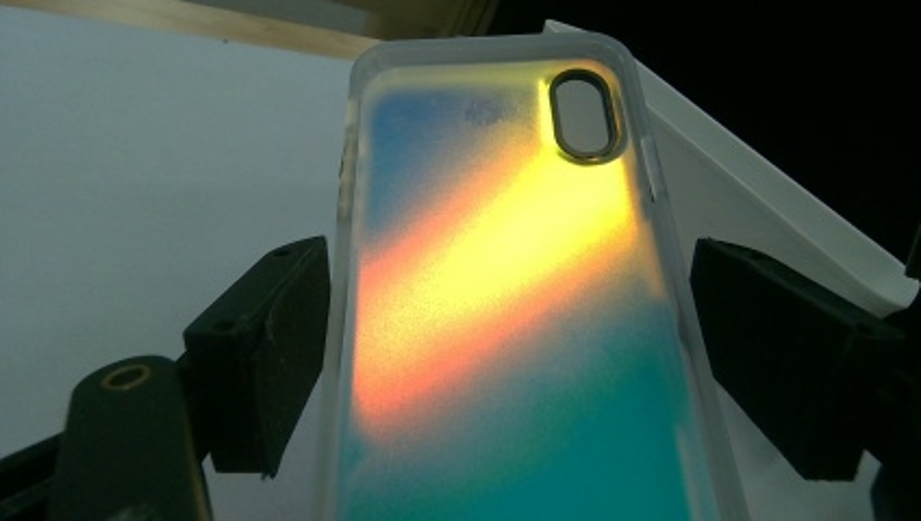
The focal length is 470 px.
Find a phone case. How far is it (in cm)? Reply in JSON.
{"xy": [513, 413], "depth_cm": 7.6}
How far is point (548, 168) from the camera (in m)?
0.097
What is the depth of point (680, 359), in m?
0.081
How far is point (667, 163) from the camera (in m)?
0.281
